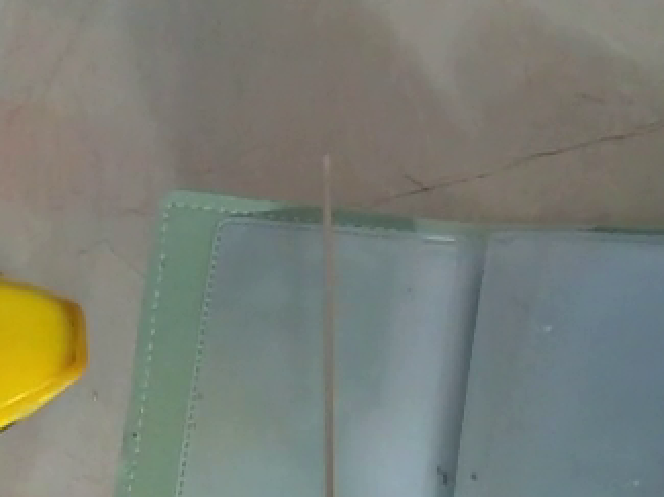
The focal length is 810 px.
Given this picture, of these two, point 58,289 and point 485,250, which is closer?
point 485,250

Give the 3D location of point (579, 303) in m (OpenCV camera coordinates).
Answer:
(0.044, 0.010, 0.143)

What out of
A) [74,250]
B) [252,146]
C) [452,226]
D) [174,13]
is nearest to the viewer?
[452,226]

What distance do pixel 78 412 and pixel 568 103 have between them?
0.751 ft

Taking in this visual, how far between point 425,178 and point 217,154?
0.307 feet

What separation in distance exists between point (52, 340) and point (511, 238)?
0.293ft

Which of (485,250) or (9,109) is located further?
(9,109)

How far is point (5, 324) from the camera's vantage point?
0.143 metres

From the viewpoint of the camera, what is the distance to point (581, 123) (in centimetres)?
16.1

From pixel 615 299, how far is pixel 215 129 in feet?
0.528

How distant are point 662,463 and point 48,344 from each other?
0.110m

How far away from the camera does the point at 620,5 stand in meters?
0.159

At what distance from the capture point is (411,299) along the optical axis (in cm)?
17.3

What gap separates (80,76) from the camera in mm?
360

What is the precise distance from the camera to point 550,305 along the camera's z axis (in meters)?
0.146

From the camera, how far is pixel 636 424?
0.436 feet

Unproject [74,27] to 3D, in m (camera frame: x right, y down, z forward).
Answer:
(-0.120, -0.102, 0.375)

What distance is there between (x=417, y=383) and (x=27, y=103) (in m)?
0.312

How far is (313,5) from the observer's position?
23.5cm

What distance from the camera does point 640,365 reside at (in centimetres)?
13.4

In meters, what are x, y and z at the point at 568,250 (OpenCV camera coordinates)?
(0.042, 0.000, 0.145)

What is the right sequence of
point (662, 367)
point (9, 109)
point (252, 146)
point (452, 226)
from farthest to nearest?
point (9, 109) → point (252, 146) → point (452, 226) → point (662, 367)

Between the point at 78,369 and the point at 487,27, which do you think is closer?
the point at 78,369
